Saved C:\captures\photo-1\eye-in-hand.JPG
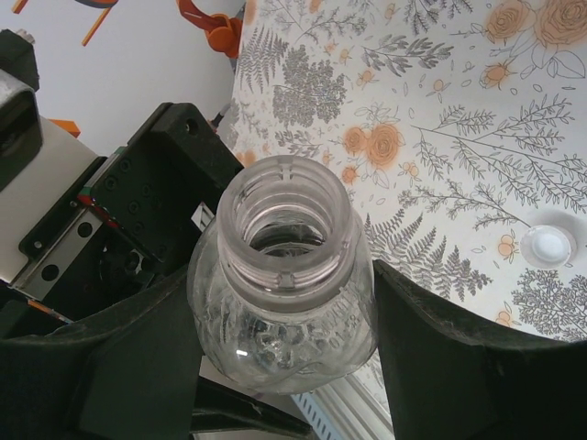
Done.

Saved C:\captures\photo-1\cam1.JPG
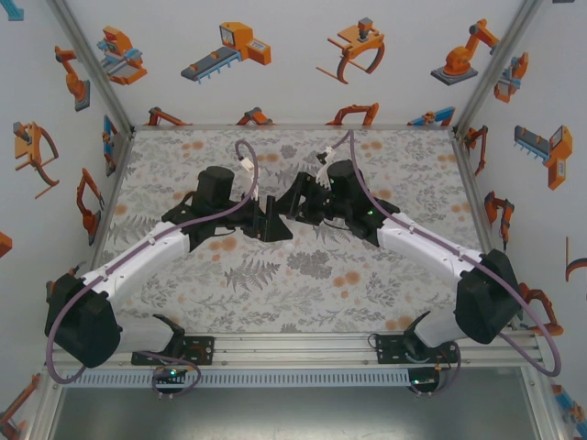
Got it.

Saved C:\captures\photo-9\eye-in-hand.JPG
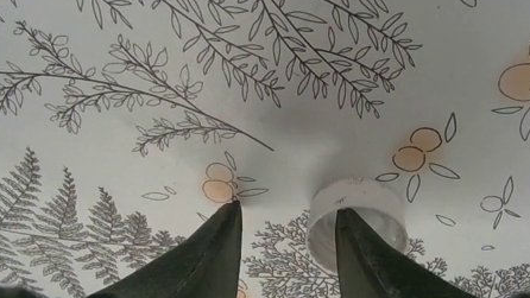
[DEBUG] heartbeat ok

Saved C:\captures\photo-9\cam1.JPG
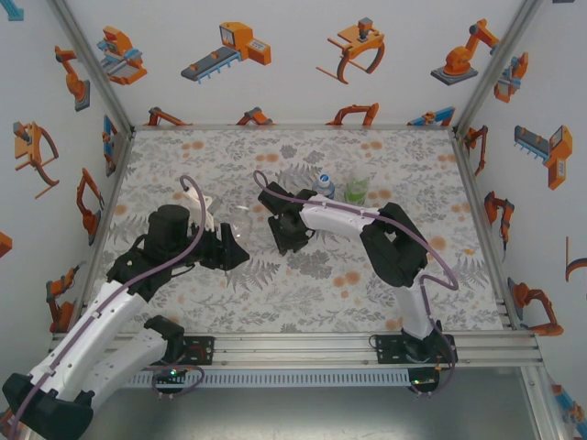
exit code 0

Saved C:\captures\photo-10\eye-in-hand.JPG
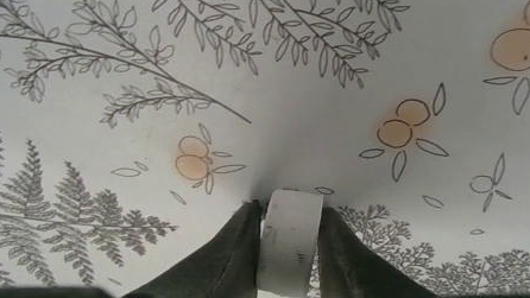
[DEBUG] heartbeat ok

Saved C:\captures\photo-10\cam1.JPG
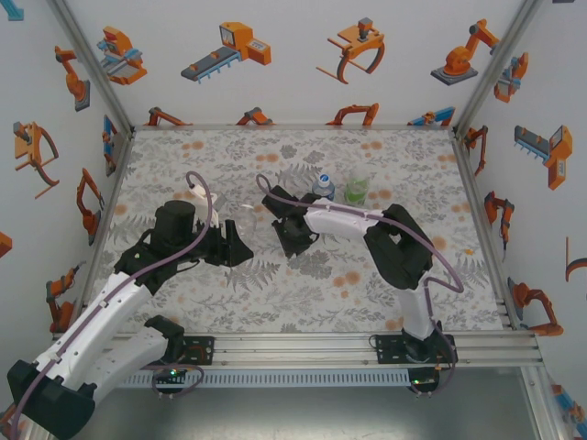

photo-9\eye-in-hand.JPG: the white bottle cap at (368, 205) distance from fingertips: 2.6 cm
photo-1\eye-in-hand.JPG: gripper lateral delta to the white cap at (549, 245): 17.6 cm right
